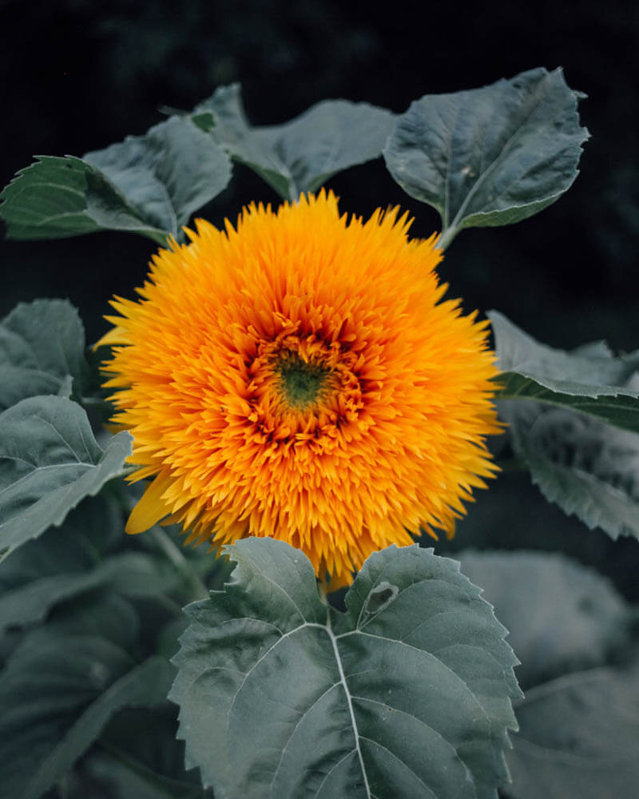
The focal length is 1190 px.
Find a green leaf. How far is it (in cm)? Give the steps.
Location: (296, 139)
Opposite edges: (194, 123), (383, 145)
Apparent size = √((383 − 194)² + (145 − 123)²) = 190 px
True size ≈ 8.4 cm
Distance = focal length × true size / apparent size = 1190 × 8.4 / 190 = 52.6 cm
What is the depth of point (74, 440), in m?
0.413
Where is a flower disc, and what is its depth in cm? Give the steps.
Location: (304, 383)
Opposite edges: (113, 329), (496, 431)
Apparent size = √((496 − 113)² + (431 − 329)²) = 396 px
True size ≈ 14.0 cm
Distance = focal length × true size / apparent size = 1190 × 14.0 / 396 = 42.1 cm
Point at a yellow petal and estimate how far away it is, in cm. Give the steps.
Location: (149, 506)
Opposite edges: (132, 534), (168, 473)
Apparent size = √((168 − 132)² + (534 − 473)²) = 71 px
True size ≈ 2.5 cm
Distance = focal length × true size / apparent size = 1190 × 2.5 / 71 = 41.9 cm
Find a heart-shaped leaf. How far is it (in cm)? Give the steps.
Location: (489, 149)
Opposite edges: (394, 178), (578, 122)
Apparent size = √((578 − 394)² + (178 − 122)²) = 192 px
True size ≈ 7.6 cm
Distance = focal length × true size / apparent size = 1190 × 7.6 / 192 = 47.1 cm
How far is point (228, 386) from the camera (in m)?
0.416
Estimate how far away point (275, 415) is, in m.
0.428
